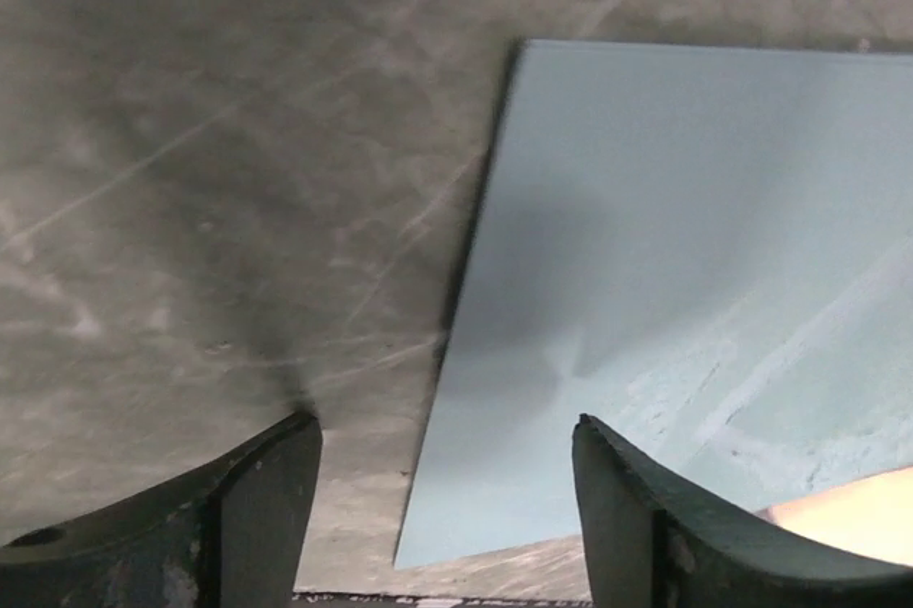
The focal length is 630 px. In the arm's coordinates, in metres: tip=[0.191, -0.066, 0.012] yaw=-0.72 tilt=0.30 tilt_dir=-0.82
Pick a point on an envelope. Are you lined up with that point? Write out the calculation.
Envelope: at (754, 260)
Where the gripper would land: (434, 392)
Error right in the image ≈ 0.075 m
Error up in the image ≈ 0.030 m
Image right, in the arm's axes = (cos(yaw), sin(yaw)) = (cos(-0.72), sin(-0.72)) = (0.752, -0.659)
Image up, in the arm's axes = (-sin(yaw), cos(yaw)) = (0.659, 0.752)
Move = error right × image right + error up × image up = 0.075 × (0.752, -0.659) + 0.030 × (0.659, 0.752) = (0.076, -0.027) m
Goal = tip + move = (0.191, -0.066) + (0.076, -0.027) = (0.267, -0.093) m
Distance to move = √(0.076² + (-0.027)²) = 0.081 m
Lined up (within 0.02 m)? 0.081 ≥ 0.02, so no
